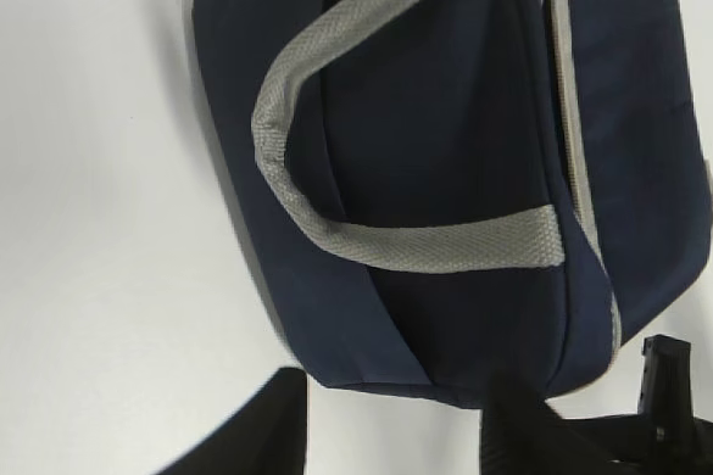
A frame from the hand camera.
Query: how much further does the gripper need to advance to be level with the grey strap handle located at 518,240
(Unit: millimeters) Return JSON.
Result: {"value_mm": 88}
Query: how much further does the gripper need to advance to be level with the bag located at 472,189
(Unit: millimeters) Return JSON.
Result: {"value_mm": 108}
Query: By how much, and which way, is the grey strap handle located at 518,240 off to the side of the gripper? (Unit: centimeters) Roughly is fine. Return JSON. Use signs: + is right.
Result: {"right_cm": 4}
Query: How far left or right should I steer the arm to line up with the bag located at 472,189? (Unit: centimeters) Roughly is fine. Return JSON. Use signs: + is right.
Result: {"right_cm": 3}
